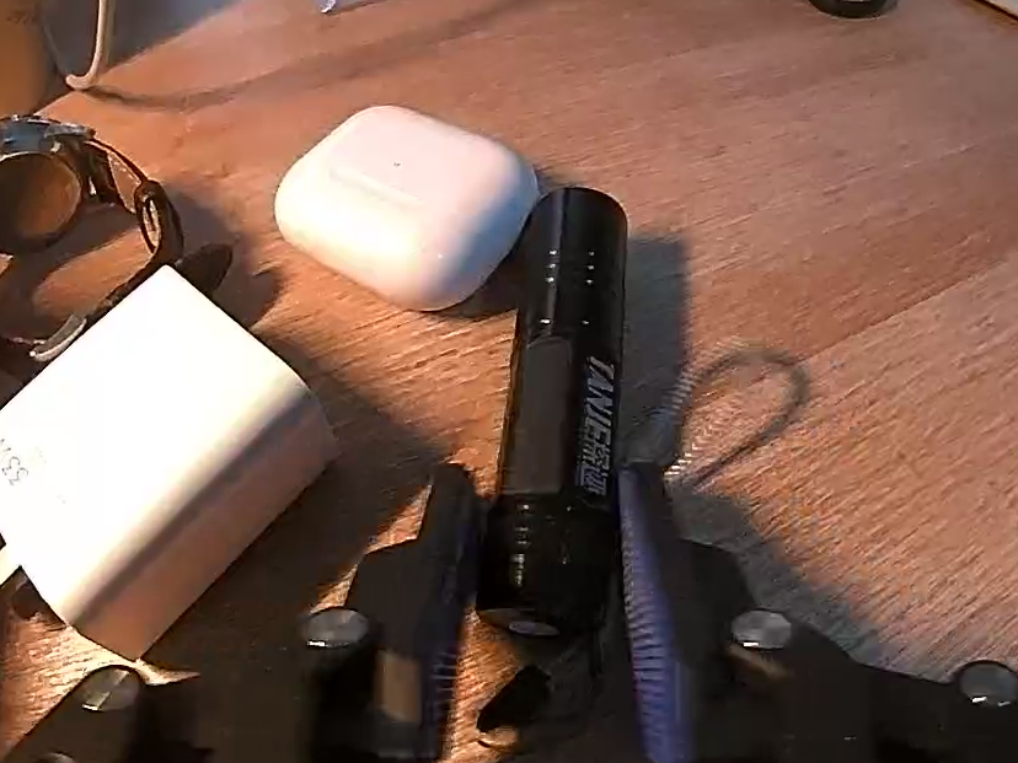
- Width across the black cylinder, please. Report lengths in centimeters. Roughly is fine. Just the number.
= 2
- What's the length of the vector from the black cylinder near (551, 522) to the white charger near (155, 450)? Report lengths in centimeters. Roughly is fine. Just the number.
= 6
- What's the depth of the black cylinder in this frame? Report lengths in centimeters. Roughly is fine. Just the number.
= 11
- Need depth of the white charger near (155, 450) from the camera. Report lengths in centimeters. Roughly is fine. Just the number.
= 10
